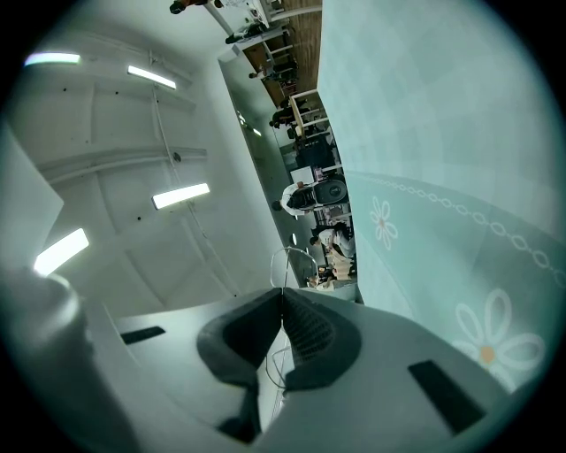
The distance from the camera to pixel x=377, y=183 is 0.31 meters.
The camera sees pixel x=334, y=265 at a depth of 2.73 meters.
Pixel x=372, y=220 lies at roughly 0.40 meters from the camera.
